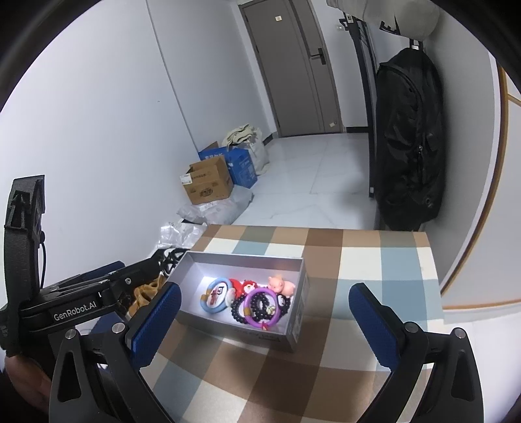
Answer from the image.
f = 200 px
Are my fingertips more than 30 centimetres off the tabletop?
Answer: no
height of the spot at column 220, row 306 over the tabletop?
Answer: about 1.5 centimetres
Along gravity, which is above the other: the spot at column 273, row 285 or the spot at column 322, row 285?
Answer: the spot at column 273, row 285
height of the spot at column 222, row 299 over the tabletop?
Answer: about 2.1 centimetres
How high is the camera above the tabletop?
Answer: about 23.4 centimetres
